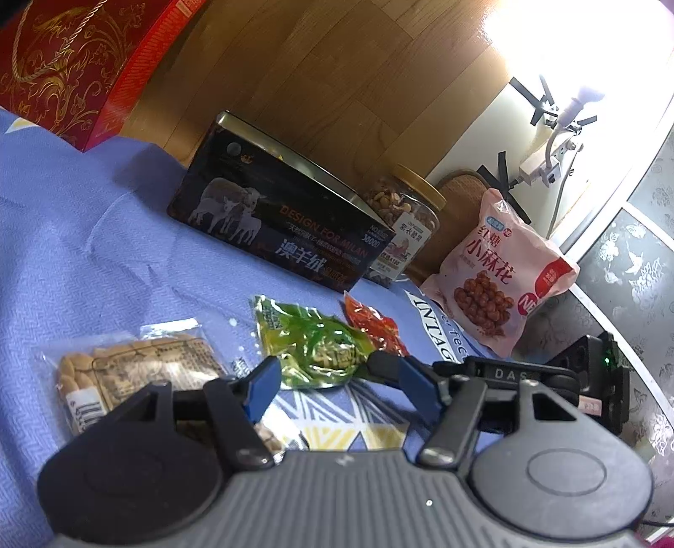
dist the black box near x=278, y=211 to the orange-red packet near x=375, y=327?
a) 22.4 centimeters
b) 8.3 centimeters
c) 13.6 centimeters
c

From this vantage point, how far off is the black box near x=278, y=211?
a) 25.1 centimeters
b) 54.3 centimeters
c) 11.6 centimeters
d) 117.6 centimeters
a

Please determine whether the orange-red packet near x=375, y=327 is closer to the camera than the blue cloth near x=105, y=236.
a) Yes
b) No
b

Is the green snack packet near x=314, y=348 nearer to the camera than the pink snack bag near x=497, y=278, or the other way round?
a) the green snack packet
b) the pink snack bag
a

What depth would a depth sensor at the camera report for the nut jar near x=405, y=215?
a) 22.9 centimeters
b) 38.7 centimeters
b

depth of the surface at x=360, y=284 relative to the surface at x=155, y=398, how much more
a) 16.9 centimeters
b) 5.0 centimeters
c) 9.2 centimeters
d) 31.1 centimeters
d

